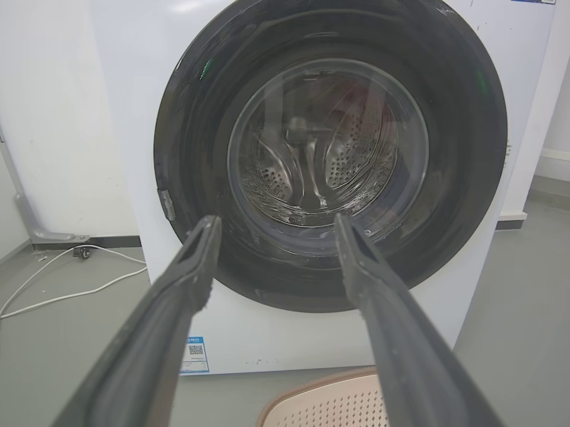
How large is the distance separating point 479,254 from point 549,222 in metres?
1.080

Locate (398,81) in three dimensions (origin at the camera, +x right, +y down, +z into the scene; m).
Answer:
(0.151, -0.176, 0.381)

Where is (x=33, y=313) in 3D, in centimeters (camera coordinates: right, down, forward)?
(-74.2, 29.6, 84.1)

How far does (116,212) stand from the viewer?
3.535 feet

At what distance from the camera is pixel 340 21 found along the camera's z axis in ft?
1.088

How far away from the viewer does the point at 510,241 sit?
44.09 inches

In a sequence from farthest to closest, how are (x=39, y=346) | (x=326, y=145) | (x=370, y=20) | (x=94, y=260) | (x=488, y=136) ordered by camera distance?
1. (x=94, y=260)
2. (x=39, y=346)
3. (x=326, y=145)
4. (x=488, y=136)
5. (x=370, y=20)

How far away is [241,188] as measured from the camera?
47.4 cm

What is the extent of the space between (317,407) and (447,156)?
1.496 feet

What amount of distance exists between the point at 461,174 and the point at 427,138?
0.073m

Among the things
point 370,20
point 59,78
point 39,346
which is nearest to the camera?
point 370,20

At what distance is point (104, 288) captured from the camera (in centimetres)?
93.8

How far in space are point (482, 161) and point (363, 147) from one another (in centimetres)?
17.0

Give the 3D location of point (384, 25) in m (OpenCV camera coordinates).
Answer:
(0.118, -0.223, 0.334)

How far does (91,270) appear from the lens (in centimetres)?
102.0

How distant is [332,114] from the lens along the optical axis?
1.444ft

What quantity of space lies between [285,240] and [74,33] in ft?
2.910

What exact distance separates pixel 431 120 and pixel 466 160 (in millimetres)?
79

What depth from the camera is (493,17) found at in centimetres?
36.2

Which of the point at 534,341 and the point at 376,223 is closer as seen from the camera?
the point at 376,223

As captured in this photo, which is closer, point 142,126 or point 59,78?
point 142,126

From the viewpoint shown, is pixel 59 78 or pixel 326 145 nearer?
pixel 326 145

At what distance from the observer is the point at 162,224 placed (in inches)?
18.18
